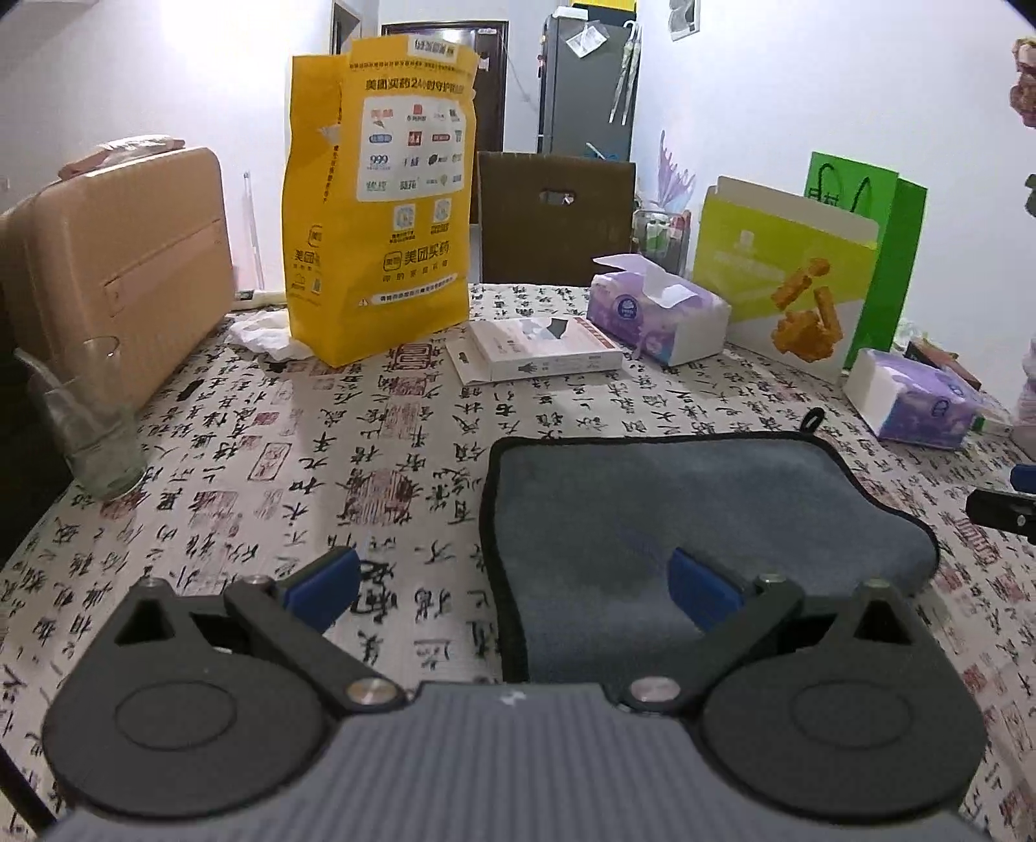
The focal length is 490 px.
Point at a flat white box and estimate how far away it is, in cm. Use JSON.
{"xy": [538, 350], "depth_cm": 44.1}
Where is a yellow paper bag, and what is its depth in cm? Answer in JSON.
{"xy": [379, 201], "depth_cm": 36.7}
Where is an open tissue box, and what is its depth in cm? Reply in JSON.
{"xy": [658, 318], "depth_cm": 46.4}
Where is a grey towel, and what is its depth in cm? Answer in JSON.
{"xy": [680, 512], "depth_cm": 28.8}
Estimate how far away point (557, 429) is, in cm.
38.1
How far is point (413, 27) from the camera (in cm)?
327.8
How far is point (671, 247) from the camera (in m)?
1.920
